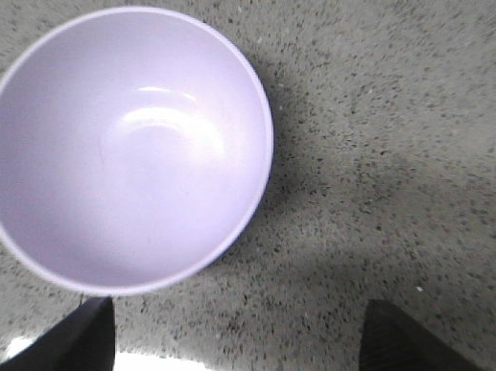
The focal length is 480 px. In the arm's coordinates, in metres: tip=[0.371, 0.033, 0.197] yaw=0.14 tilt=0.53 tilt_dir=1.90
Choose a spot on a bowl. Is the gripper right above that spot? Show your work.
Bowl: pixel (126, 136)
Spot straight below the gripper: (263, 308)
Offset right in the image ~ -0.079 m
Offset up in the image ~ 0.094 m
Image right, in the arm's axes = (cos(yaw), sin(yaw)) = (cos(0.14), sin(0.14)) = (0.990, 0.140)
Image up, in the arm's axes = (-sin(yaw), cos(yaw)) = (-0.140, 0.990)
Move = offset right * image right + offset up * image up = -0.079 * (0.990, 0.140) + 0.094 * (-0.140, 0.990) = (-0.091, 0.082) m
New position = tip + move = (0.371, 0.033) + (-0.091, 0.082) = (0.280, 0.115) m
Distance to move = sqrt((-0.091)**2 + 0.082**2) = 0.122 m
Lined up (within 0.02 m)? 0.122 >= 0.02, so no
